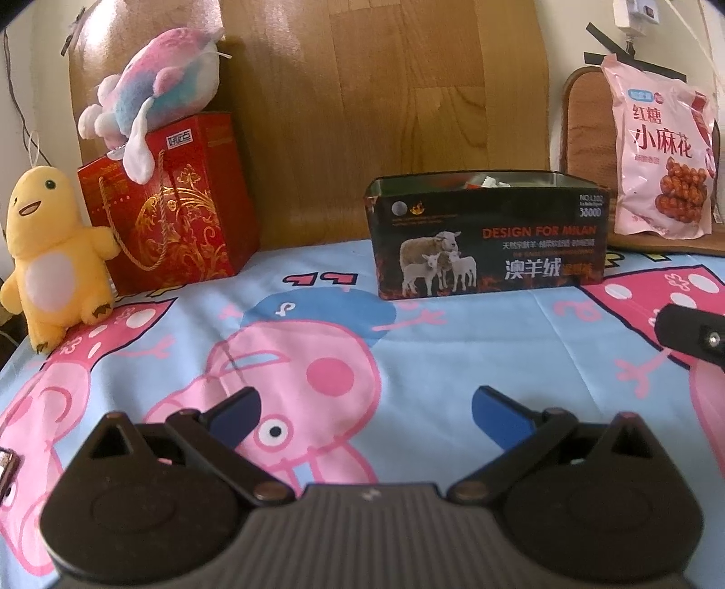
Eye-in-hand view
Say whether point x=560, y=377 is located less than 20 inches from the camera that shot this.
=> Yes.
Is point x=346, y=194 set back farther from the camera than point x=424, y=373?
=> Yes.
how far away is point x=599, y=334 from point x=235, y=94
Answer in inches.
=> 19 inches.
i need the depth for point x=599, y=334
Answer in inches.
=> 8 inches.
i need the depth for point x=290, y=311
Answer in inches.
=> 11 inches.
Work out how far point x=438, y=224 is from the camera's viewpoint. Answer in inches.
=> 9 inches.
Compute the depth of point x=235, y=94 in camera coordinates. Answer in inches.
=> 14 inches.
